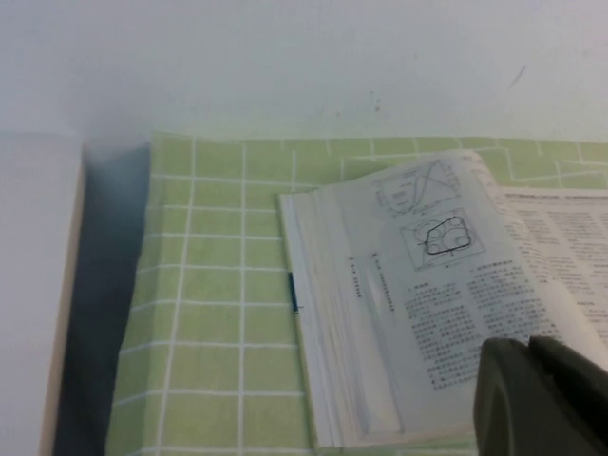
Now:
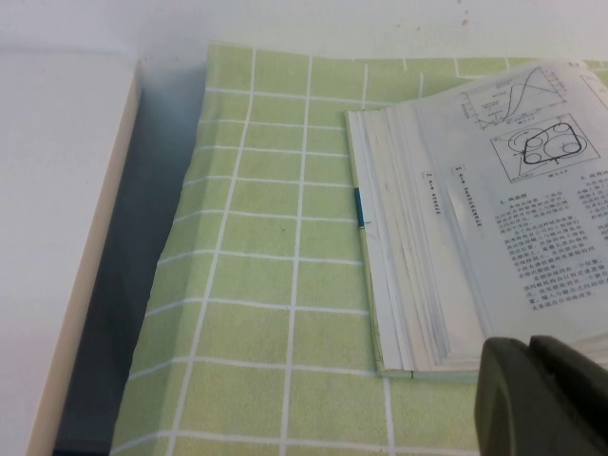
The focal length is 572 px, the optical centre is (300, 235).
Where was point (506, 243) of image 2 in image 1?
[413, 328]
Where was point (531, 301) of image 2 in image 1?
[432, 382]
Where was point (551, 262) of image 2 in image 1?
[447, 347]
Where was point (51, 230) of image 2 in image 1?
[18, 327]
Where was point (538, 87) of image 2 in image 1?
[437, 180]
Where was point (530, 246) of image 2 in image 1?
[431, 332]
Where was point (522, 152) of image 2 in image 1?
[425, 242]
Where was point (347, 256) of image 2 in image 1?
[284, 339]
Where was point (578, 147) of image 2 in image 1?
[468, 241]
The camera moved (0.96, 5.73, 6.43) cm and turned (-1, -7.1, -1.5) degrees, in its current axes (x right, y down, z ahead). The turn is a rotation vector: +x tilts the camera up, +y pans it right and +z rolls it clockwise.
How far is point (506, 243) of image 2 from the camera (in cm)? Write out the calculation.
Match in image 1: (413, 328)
Lens distortion: small
Corrected for the turn = (413, 328) rotated by (1, 7.1, 1.5) degrees = (486, 325)
Disparity in y = 325 - 243 = 82 px
Pixels from centre = 325 - 235 = 90 px
Depth = (focal length * move down - pixels from centre * move ahead) / disparity = (572 * 5.73 - 90 * 6.43) / 82 = (3277.56 - 578.7) / 82 = 2698.86 / 82 = 32.9 cm
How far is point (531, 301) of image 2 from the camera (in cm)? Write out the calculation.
Match in image 1: (432, 382)
Lens distortion: small
Corrected for the turn = (432, 382) rotated by (1, 7.1, 1.5) degrees = (505, 381)
Disparity in y = 381 - 301 = 80 px
Pixels from centre = 381 - 235 = 146 px
Depth = (focal length * move down - pixels from centre * move ahead) / disparity = (572 * 5.73 - 146 * 6.43) / 80 = (3277.56 - 938.78) / 80 = 2338.78 / 80 = 29.2 cm
